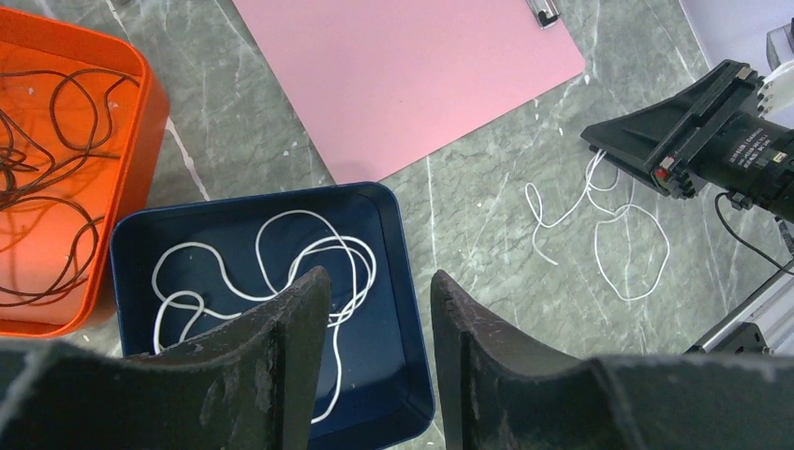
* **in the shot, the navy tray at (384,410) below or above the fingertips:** below
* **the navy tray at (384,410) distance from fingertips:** 22 centimetres
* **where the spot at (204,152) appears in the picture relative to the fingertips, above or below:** above
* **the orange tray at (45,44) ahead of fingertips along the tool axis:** 18 centimetres
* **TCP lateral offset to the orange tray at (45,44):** 23 centimetres left
